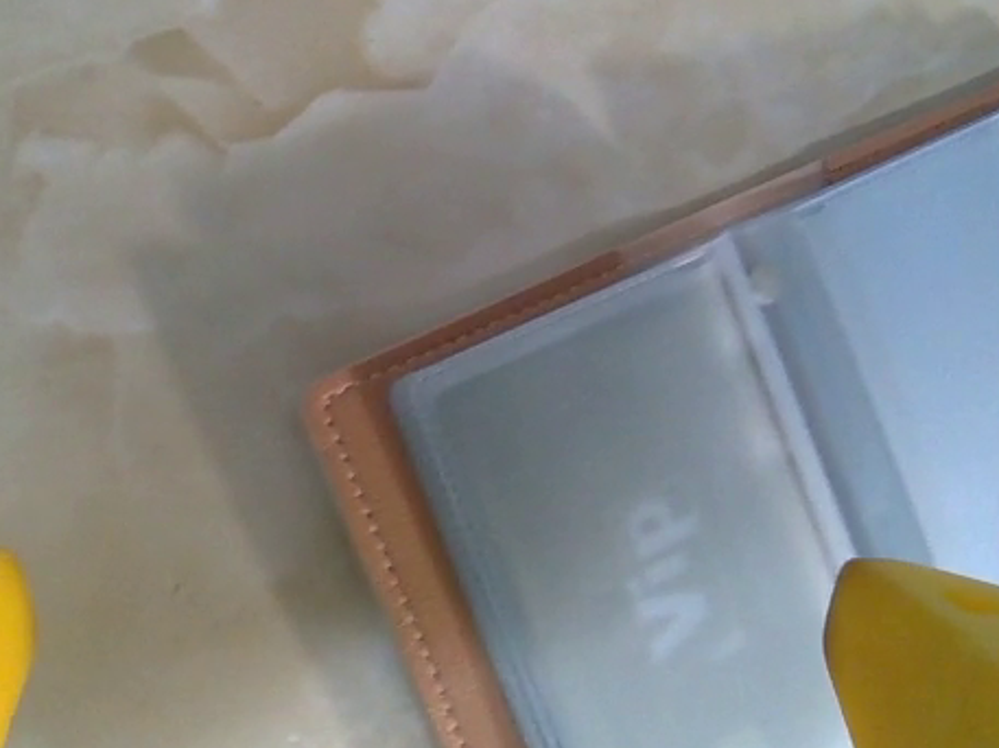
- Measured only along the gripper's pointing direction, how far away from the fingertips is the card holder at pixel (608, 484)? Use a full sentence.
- Moving straight along its axis, the tool tip reaches the level of the card holder at pixel (608, 484) after 39 millimeters.
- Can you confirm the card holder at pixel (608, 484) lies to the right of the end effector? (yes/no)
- yes
